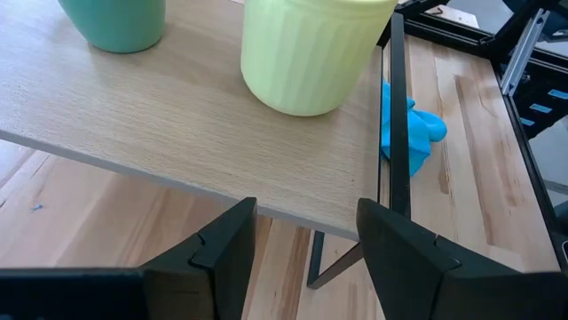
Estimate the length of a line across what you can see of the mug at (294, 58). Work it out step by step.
True size ≈ 8.2 cm
Opposite edges: (240, 58), (369, 58)
Size in pixels = 369 - 240 = 129 px
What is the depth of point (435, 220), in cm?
35.7
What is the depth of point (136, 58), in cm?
20.8
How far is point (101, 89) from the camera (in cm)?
18.8
